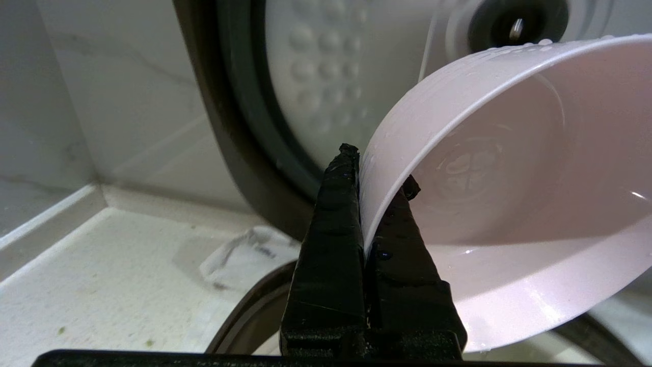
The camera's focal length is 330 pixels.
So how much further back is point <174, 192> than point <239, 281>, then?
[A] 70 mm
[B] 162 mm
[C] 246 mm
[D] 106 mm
D
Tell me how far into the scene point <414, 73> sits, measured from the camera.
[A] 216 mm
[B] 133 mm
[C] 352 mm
C
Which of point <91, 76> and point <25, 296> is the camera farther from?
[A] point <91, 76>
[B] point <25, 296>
A
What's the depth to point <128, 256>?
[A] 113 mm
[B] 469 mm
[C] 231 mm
B
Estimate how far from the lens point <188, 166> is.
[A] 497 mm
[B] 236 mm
A
